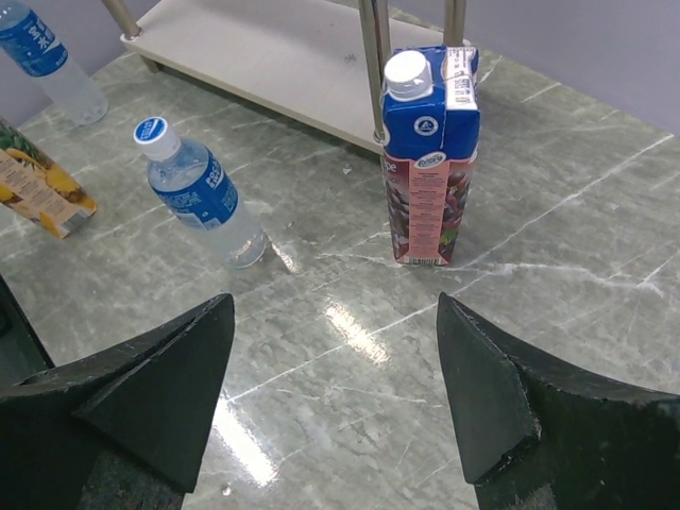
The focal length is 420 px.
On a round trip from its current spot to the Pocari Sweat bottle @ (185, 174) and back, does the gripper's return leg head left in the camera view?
No.

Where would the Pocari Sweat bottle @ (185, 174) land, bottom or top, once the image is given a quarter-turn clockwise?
Top.

